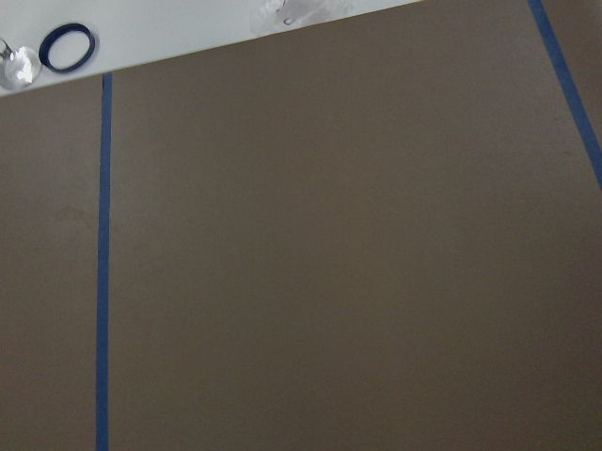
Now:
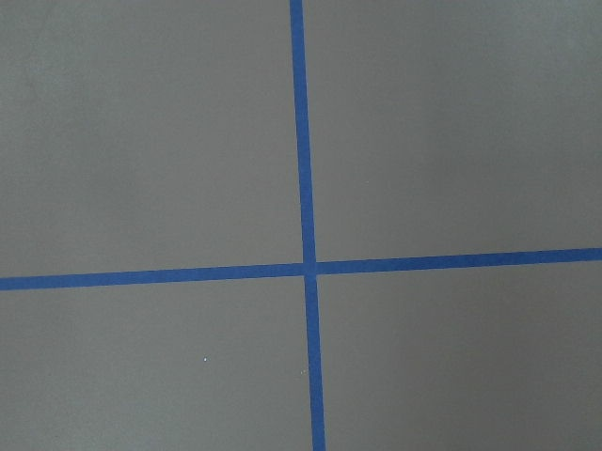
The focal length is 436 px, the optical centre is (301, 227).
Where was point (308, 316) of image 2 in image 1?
out of view
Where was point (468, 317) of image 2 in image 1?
out of view
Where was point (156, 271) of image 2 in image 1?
out of view
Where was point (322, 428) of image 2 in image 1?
out of view
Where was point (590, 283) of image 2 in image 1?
out of view
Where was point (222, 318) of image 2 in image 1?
out of view
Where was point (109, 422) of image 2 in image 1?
out of view
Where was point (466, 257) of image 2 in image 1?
out of view
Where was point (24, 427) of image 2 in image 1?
out of view
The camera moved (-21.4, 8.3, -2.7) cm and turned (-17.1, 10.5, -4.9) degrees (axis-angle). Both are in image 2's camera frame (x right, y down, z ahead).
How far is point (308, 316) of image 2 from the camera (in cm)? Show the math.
Same point in image 1: out of view, so can't triangulate
Estimated depth ≈ 35.1 cm
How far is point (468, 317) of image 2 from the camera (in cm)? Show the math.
Same point in image 1: out of view, so can't triangulate
Estimated depth ≈ 35.1 cm
